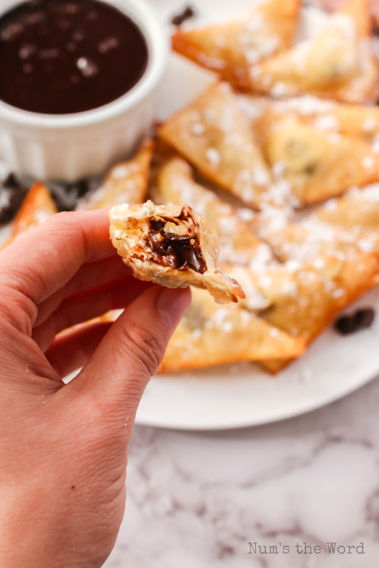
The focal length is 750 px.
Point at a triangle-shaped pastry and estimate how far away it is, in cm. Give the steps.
Pixel: (224, 337)
Endpoints: (171, 337), (303, 340)
Apparent span = sqrt((303 - 171)^2 + (340 - 337)^2) = 132 px
True span ≈ 7.2 cm
Depth = focal length * true span / apparent span = 750 * 7.2 / 132 = 40.9 cm
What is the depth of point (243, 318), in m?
0.42
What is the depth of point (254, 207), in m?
0.48
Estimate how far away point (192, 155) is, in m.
0.48
